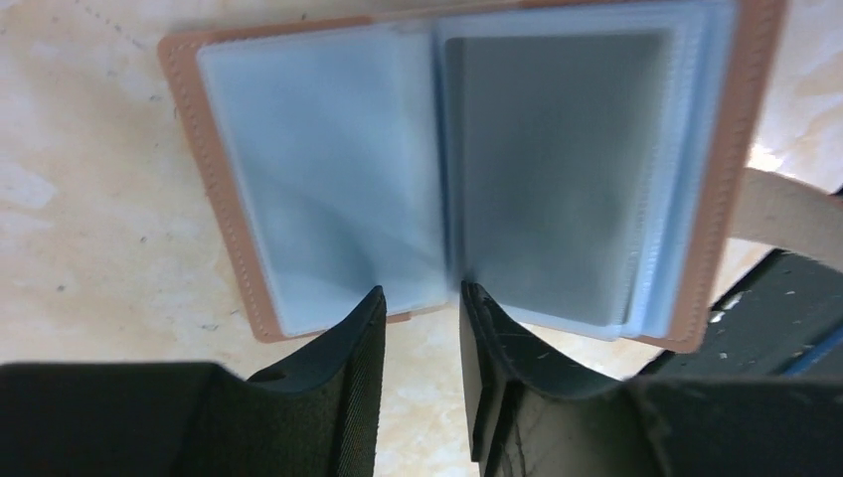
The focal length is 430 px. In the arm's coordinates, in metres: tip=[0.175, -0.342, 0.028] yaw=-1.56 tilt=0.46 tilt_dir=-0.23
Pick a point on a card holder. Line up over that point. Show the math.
Card holder: at (499, 146)
Where the gripper would land: (425, 281)
Offset right in the picture ≈ 0.020 m
Offset up in the picture ≈ 0.053 m
Picture right, in the arm's axes = (cos(yaw), sin(yaw)) = (cos(-1.56), sin(-1.56)) = (0.011, -1.000)
Picture up, in the arm's axes = (-sin(yaw), cos(yaw)) = (1.000, 0.011)
Move = offset right * picture right + offset up * picture up = 0.020 * (0.011, -1.000) + 0.053 * (1.000, 0.011) = (0.053, -0.019) m
Goal = tip + move = (0.175, -0.342) + (0.053, -0.019) = (0.228, -0.361) m
Length of the move = sqrt(0.053^2 + (-0.019)^2) = 0.056 m
Lined up already (within 0.02 m)? 0.056 >= 0.02, so no
